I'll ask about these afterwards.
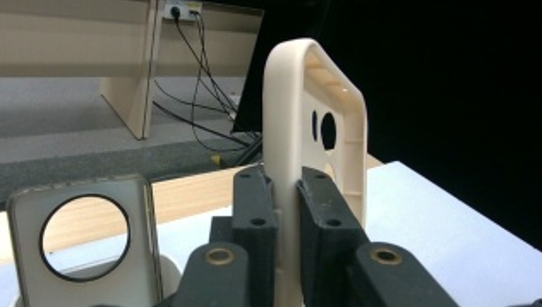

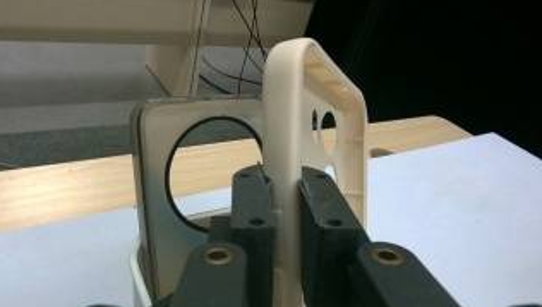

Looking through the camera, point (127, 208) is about thirty-two centimetres away.
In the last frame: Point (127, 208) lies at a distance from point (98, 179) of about five centimetres.
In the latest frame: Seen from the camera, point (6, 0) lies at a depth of one hundred nineteen centimetres.
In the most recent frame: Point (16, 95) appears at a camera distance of one hundred fifty-seven centimetres.
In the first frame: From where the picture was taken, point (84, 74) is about one hundred forty-nine centimetres away.
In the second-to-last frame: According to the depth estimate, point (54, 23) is one hundred thirty-two centimetres from the camera.
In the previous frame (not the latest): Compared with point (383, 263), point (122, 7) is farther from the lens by one hundred thirty-six centimetres.
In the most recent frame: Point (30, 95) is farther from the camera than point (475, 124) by forty-two centimetres.
